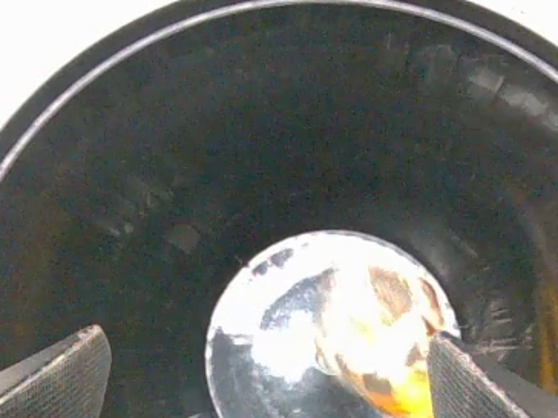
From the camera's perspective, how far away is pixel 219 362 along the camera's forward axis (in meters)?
0.394

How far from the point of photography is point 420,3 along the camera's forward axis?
183 mm

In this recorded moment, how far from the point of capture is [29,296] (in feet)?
0.729

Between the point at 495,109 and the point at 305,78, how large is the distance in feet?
0.234

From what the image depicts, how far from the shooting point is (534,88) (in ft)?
0.609

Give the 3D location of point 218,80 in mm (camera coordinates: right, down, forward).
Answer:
(-22, -47, 229)

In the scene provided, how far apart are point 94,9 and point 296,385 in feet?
1.120

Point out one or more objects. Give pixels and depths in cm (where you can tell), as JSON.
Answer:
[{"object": "clear bottle", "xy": [330, 359]}, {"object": "bin", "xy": [307, 35], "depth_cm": 21.0}]

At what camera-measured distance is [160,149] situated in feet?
0.824

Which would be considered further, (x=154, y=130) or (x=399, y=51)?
(x=154, y=130)

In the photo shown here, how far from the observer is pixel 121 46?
192mm

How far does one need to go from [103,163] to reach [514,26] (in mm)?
150

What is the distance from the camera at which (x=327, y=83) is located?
0.239m

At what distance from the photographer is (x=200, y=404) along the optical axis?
0.367 m

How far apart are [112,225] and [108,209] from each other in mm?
10

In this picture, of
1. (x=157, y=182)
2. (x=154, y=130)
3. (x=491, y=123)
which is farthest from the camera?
(x=157, y=182)

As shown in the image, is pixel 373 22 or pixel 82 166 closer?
pixel 373 22

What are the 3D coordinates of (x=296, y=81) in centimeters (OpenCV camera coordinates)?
(0.7, -4.9, 23.9)
